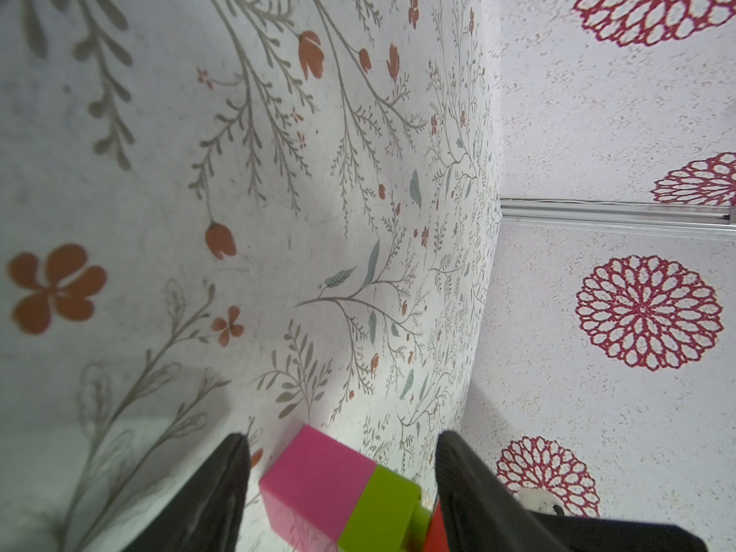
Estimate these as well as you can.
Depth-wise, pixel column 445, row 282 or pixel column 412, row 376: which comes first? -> pixel column 412, row 376
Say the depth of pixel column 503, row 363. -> 0.711 meters
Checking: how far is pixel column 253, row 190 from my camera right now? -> 0.096 meters
